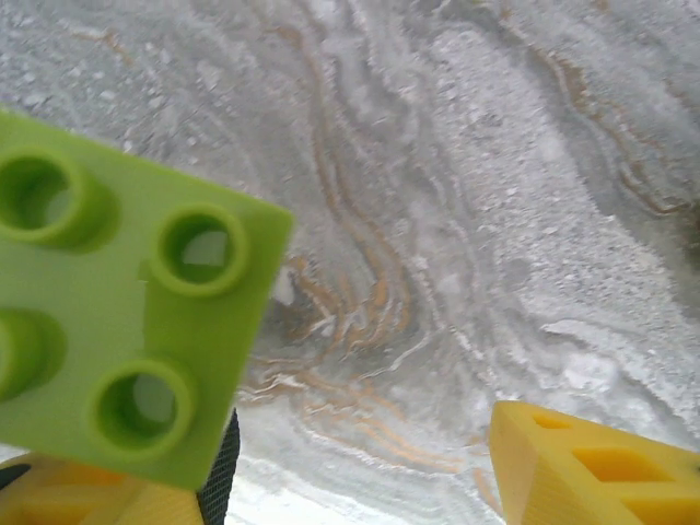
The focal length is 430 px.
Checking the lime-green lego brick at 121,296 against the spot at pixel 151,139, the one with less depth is the lime-green lego brick at 121,296.
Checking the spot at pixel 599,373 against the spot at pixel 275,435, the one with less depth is the spot at pixel 275,435.
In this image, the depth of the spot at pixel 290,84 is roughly 15.9 centimeters.
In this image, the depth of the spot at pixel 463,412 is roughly 16.0 centimeters.
